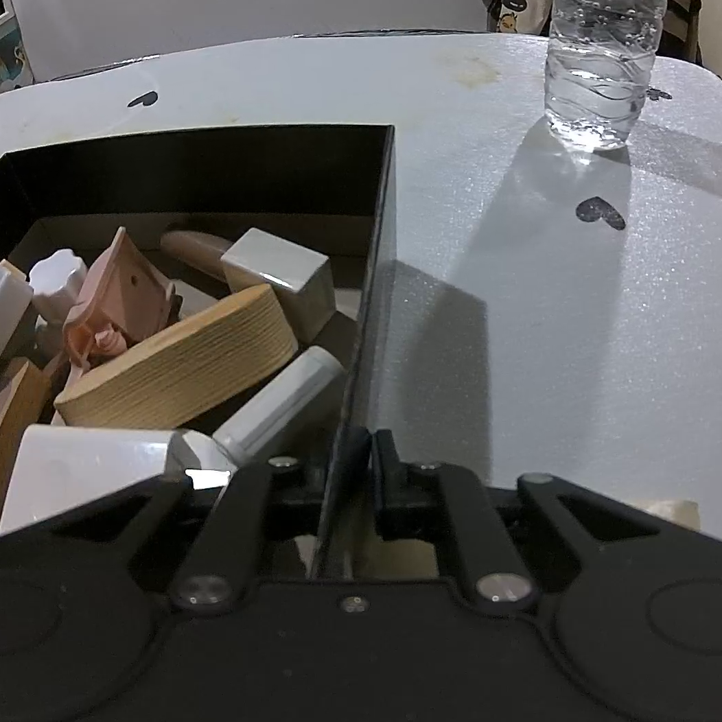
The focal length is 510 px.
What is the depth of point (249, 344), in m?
0.161
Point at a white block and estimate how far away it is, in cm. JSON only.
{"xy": [299, 274], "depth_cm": 17.9}
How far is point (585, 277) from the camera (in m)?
0.214
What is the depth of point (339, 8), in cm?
93.1
